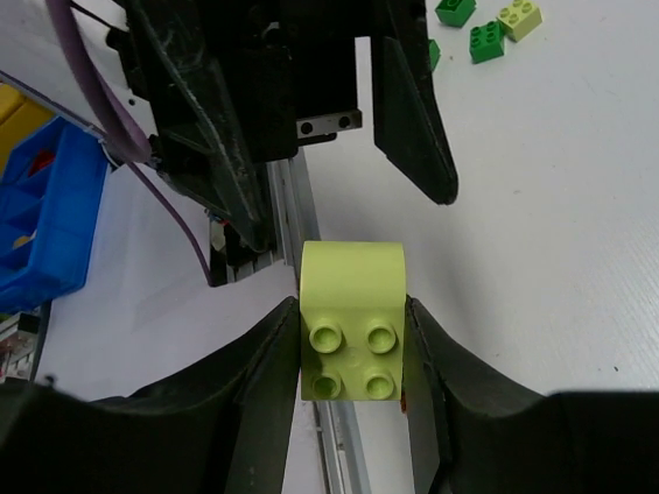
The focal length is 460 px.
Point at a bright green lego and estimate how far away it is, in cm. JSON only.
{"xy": [519, 18], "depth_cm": 45.5}
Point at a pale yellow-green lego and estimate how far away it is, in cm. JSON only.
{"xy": [353, 282], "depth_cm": 13.7}
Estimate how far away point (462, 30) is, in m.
0.516
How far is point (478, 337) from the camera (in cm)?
37.0
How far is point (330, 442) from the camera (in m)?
0.397
